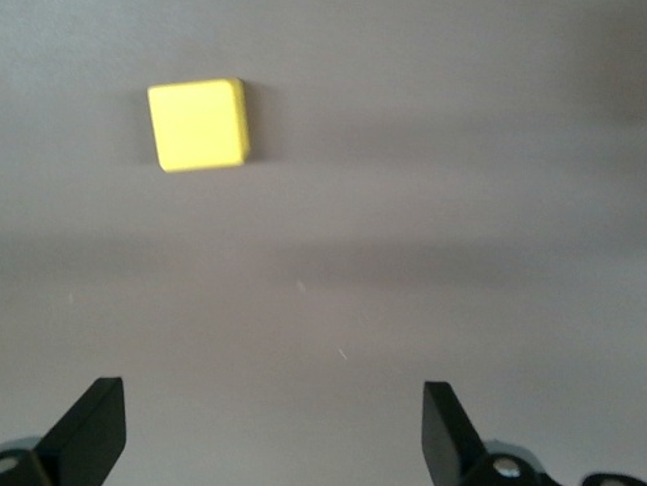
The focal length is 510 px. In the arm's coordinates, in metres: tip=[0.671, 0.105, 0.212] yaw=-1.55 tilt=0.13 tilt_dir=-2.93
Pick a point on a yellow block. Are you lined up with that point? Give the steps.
Yellow block: pixel (199, 120)
Spot straight below the gripper: (287, 223)
Gap right in the image ≈ -0.048 m
Gap up in the image ≈ 0.077 m
Image right, in the arm's axes = (cos(yaw), sin(yaw)) = (cos(-1.55), sin(-1.55)) = (0.021, -1.000)
Image up, in the arm's axes = (-sin(yaw), cos(yaw)) = (1.000, 0.021)
Move = gap right · image right + gap up · image up = -0.048 · (0.021, -1.000) + 0.077 · (1.000, 0.021) = (0.076, 0.050) m
New position = tip + move = (0.671, 0.105) + (0.076, 0.050) = (0.747, 0.155) m
Length of the move = √(0.076² + 0.050²) = 0.091 m
Lined up (within 0.02 m)? 0.091 ≥ 0.02, so no
